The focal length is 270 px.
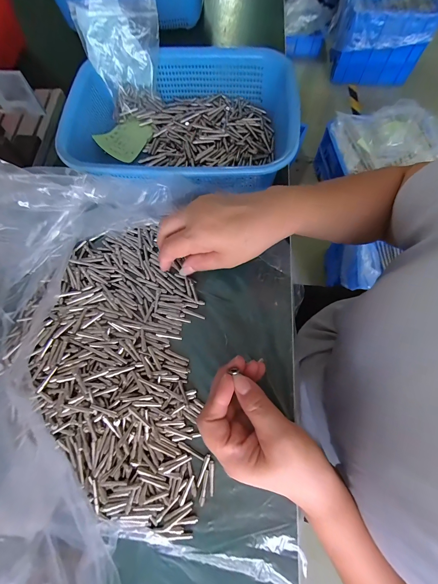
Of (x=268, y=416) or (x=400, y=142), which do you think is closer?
(x=268, y=416)

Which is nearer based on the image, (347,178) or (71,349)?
(71,349)

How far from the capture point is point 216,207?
10.36 inches

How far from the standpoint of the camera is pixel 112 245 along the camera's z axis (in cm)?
34.7

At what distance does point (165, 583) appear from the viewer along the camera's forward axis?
0.211 meters

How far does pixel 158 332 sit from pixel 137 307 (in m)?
0.041

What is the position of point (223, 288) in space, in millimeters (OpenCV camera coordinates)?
(5, -4, 324)

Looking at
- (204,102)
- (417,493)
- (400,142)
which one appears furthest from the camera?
(400,142)

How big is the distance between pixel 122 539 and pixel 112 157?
1.457ft

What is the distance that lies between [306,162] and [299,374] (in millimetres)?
1307

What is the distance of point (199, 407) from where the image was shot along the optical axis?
0.932 ft

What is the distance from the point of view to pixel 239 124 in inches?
15.17

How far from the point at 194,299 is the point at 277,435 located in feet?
0.550

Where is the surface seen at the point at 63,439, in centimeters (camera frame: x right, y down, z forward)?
(-15.7, 14.9, 27.2)

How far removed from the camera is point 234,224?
253 millimetres

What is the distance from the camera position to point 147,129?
0.406 metres

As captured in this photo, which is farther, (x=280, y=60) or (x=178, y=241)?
(x=280, y=60)

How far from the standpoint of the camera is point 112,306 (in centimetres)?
31.8

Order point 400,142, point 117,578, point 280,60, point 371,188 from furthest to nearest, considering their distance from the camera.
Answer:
1. point 400,142
2. point 280,60
3. point 371,188
4. point 117,578

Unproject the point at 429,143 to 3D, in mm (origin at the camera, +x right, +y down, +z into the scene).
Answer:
(827, -584, 1062)

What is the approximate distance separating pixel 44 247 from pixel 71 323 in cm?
8.6

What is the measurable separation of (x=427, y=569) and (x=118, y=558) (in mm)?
229

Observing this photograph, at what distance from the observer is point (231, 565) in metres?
0.238
